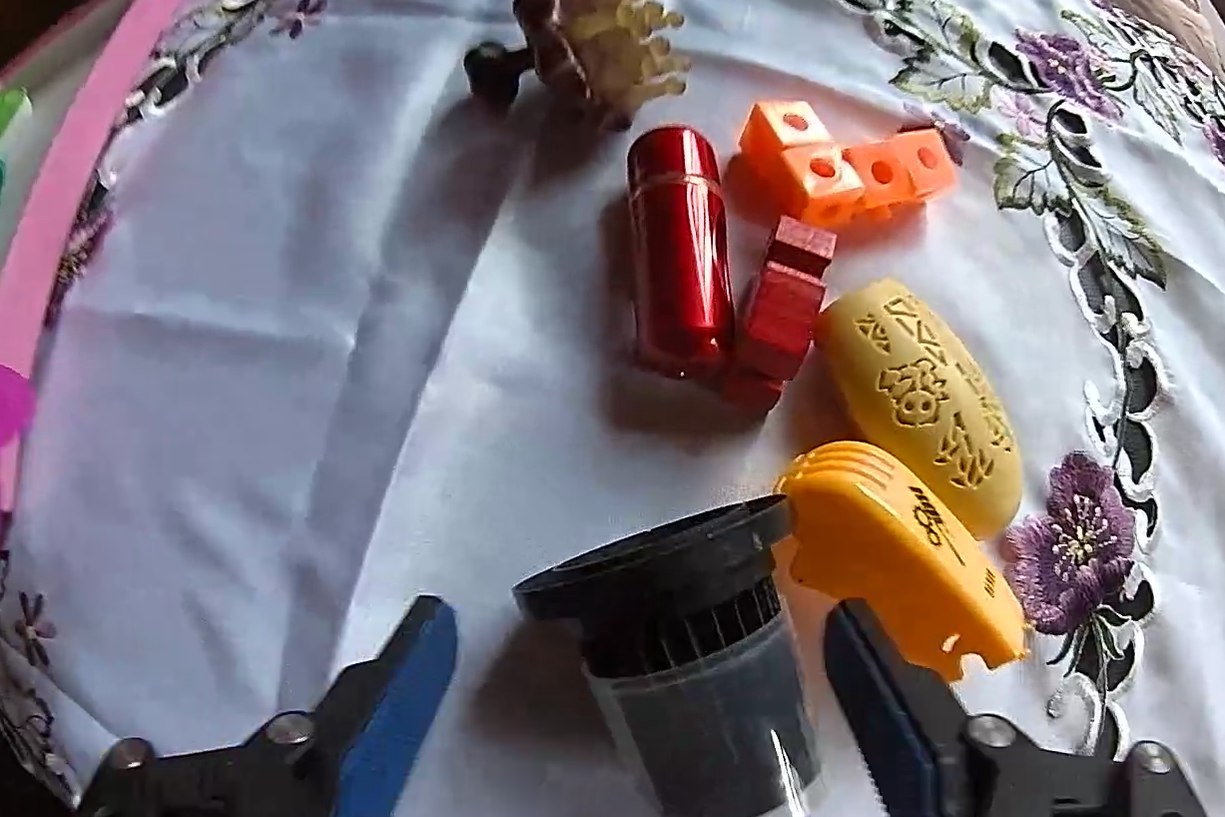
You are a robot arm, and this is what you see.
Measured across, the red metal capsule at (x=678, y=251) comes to 2.4 cm.
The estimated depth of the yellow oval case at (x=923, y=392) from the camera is 13.6 cm.
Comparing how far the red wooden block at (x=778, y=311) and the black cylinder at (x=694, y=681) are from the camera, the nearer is the black cylinder.
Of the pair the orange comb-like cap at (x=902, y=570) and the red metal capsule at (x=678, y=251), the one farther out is the red metal capsule.
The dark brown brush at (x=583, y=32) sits 13.8 cm from the camera.
